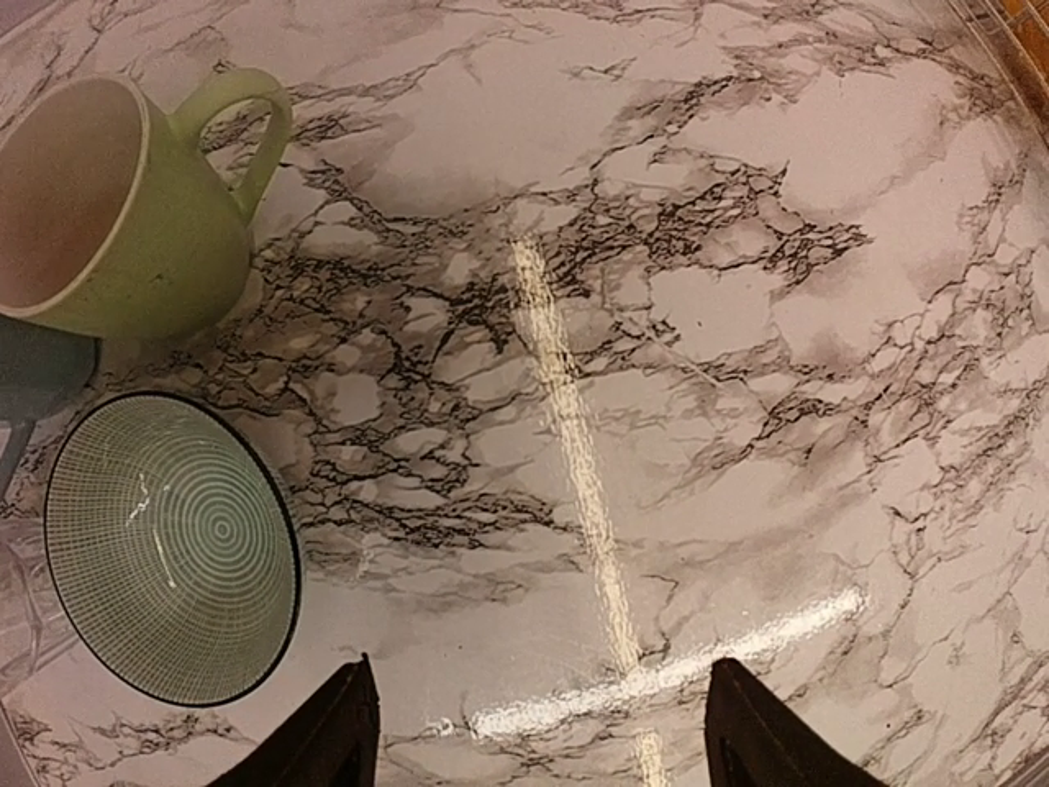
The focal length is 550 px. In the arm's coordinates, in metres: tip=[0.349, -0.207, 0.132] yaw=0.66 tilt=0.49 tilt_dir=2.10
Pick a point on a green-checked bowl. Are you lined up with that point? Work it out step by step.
Green-checked bowl: pixel (172, 553)
Spot straight below the gripper: (520, 553)
Error right in the picture: about -0.147 m
Error up in the picture: about -0.001 m
Picture right, in the arm's axes = (cos(yaw), sin(yaw)) = (cos(0.66), sin(0.66)) = (0.790, 0.613)
Picture up, in the arm's axes = (-sin(yaw), cos(yaw)) = (-0.613, 0.790)
Move = error right * picture right + error up * picture up = -0.147 * (0.790, 0.613) + (-0.001) * (-0.613, 0.790) = (-0.116, -0.091) m
New position = tip + move = (0.349, -0.207) + (-0.116, -0.091) = (0.233, -0.298) m
Distance to move = sqrt((-0.116)^2 + (-0.091)^2) = 0.147 m
Lined up (within 0.02 m)? 0.147 >= 0.02, so no
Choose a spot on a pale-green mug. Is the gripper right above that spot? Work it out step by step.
Pale-green mug: pixel (125, 238)
Spot straight below the gripper: (520, 553)
Error right in the picture: about -0.110 m
Error up in the picture: about 0.101 m
Picture right, in the arm's axes = (cos(yaw), sin(yaw)) = (cos(0.66), sin(0.66)) = (0.790, 0.613)
Picture up, in the arm's axes = (-sin(yaw), cos(yaw)) = (-0.613, 0.790)
Move = error right * picture right + error up * picture up = -0.110 * (0.790, 0.613) + 0.101 * (-0.613, 0.790) = (-0.149, 0.012) m
New position = tip + move = (0.349, -0.207) + (-0.149, 0.012) = (0.200, -0.195) m
Distance to move = sqrt((-0.149)^2 + 0.012^2) = 0.149 m
Lined up (within 0.02 m)? 0.149 >= 0.02, so no
